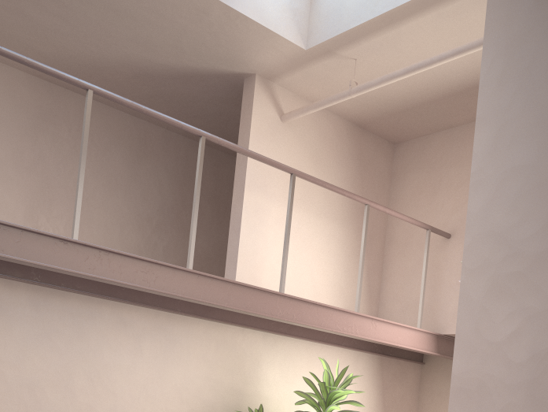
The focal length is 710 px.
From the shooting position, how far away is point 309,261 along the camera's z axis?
6911mm

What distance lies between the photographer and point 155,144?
805 cm

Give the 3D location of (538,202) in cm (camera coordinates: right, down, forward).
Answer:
(46, 0, 131)

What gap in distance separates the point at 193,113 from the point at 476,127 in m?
6.41

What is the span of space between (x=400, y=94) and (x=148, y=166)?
2.72m

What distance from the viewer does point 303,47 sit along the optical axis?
6.33 metres

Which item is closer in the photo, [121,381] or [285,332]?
[121,381]

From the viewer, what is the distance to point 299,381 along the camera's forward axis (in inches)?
254

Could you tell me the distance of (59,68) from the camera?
7064 millimetres

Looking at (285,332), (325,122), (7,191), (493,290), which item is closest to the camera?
(493,290)

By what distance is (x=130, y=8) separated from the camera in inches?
237

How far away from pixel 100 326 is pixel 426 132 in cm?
400

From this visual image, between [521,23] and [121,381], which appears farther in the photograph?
[121,381]

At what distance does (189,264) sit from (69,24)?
2.46 meters

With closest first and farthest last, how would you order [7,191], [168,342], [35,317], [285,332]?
[35,317] → [168,342] → [285,332] → [7,191]

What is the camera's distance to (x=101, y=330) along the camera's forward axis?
5232mm

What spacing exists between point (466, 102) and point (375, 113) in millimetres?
850

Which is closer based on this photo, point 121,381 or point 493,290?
point 493,290

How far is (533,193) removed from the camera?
1327mm

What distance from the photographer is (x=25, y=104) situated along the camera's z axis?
281 inches

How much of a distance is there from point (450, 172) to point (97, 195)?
138 inches

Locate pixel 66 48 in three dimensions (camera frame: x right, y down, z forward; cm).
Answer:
(-179, -130, 670)

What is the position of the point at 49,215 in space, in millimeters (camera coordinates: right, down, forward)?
(-2165, 90, 7086)
